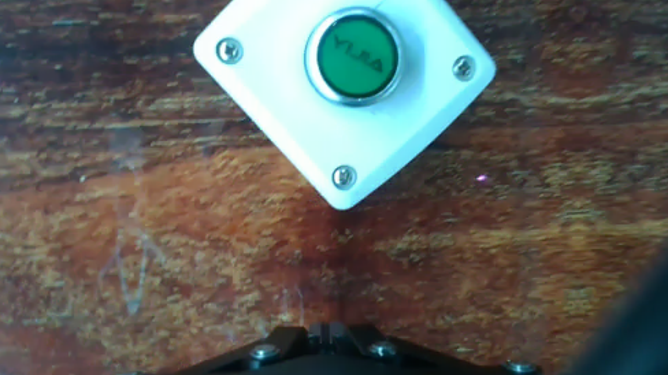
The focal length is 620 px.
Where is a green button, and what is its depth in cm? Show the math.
Position in the image: (345, 59)
Opposite edges: (328, 27), (386, 86)
Apparent size = √((386 − 328)² + (86 − 27)²) = 83 px
True size ≈ 2.4 cm
Depth = focal length × true size / apparent size = 620 × 2.4 / 83 = 17.9 cm
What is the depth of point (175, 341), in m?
0.27
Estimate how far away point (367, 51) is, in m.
0.18
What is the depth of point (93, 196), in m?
0.26
